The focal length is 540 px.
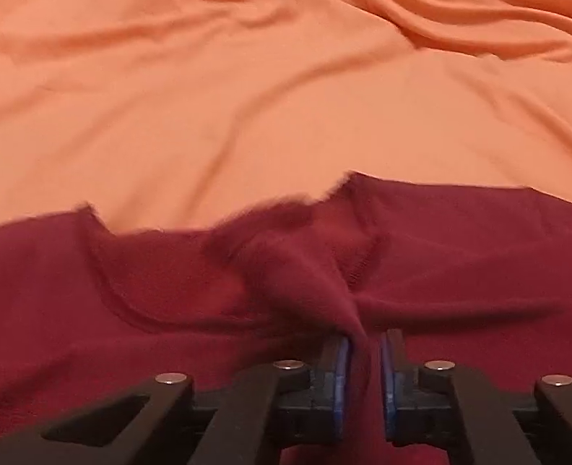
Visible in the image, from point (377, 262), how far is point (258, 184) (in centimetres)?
13.3

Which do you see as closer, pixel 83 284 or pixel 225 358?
pixel 225 358

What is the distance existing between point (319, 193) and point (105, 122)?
21.7cm

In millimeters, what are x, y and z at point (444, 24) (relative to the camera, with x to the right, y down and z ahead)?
(208, -281, 672)

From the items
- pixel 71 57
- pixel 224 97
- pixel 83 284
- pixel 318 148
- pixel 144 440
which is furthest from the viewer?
pixel 71 57

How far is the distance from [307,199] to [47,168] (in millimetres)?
210

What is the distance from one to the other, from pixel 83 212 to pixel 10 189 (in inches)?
4.69

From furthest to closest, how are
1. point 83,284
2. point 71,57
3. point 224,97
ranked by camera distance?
point 71,57 > point 224,97 > point 83,284

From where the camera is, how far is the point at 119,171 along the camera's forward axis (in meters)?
0.39

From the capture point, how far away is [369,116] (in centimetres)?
45.6

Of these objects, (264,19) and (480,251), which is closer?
(480,251)

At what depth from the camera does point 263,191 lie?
0.37 metres

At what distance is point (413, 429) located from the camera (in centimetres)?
10.0

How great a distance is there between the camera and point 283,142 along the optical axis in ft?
1.38

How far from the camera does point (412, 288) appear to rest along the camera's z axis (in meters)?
0.25

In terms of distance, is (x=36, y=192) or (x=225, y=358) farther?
(x=36, y=192)

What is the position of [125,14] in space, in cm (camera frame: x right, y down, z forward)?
(-22.4, -28.6, 66.6)

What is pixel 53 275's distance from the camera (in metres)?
0.26

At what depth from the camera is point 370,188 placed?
328 mm

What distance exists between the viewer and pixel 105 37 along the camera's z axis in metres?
0.64

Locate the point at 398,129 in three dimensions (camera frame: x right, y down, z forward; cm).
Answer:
(9.1, -8.4, 43.4)

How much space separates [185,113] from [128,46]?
0.23 m
